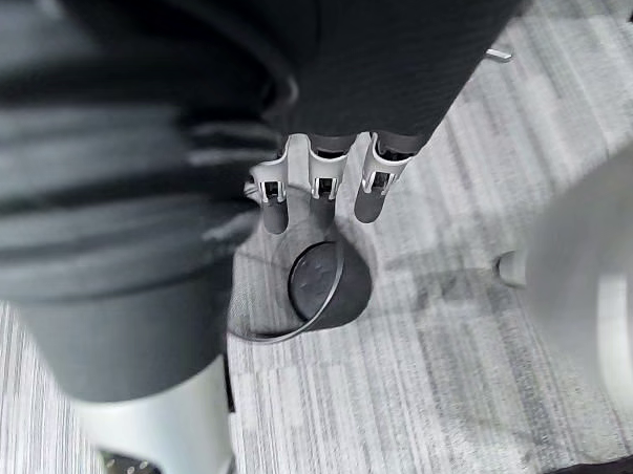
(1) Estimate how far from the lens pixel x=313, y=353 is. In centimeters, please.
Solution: 62.1
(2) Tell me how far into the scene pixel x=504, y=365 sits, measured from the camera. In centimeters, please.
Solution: 50.4
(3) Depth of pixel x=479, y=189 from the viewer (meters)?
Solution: 0.567
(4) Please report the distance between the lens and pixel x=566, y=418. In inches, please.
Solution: 18.3
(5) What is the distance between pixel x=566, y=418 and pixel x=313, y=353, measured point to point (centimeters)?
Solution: 40.7
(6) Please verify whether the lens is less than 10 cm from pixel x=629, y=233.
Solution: no
